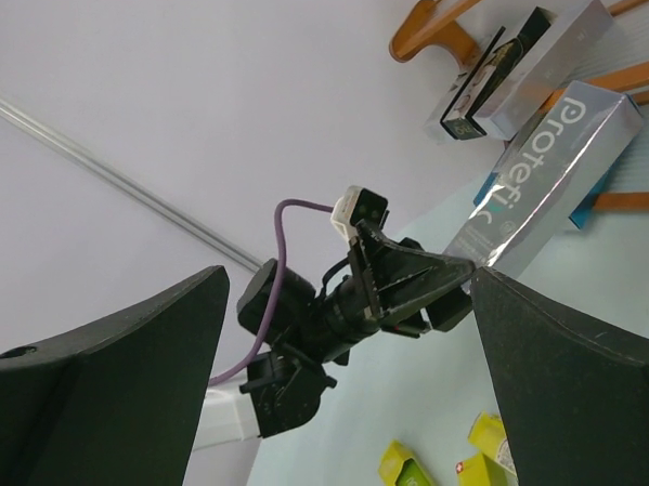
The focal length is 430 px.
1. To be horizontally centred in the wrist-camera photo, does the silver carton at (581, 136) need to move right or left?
Left.
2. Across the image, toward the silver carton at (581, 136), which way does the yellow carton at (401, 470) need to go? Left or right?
Right.
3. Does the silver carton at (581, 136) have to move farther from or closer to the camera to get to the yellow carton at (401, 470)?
Farther.
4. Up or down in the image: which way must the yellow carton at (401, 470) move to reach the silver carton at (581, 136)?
Up.
